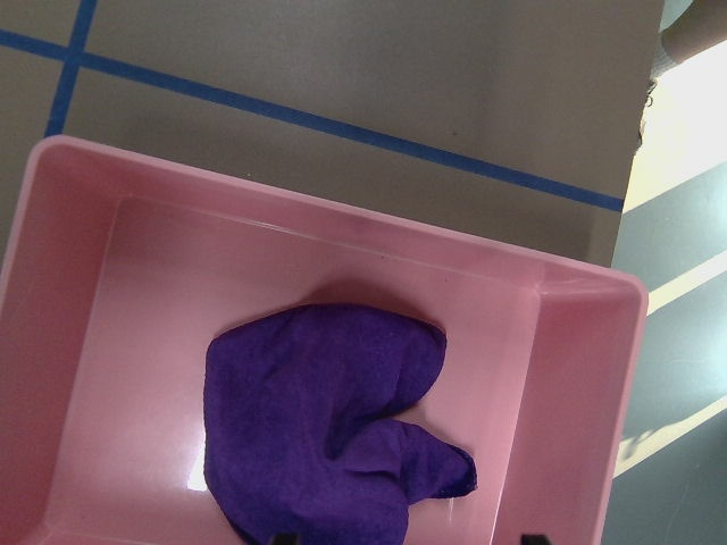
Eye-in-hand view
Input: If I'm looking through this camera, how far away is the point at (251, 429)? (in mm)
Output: ~329 millimetres
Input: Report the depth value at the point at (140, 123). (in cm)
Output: ~35.0 centimetres
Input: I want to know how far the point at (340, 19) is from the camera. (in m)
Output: ~0.370 metres
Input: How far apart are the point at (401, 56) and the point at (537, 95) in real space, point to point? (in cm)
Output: ~10.6 centimetres
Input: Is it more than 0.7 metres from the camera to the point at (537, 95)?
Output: no
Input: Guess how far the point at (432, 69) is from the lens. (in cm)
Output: ~37.9 centimetres
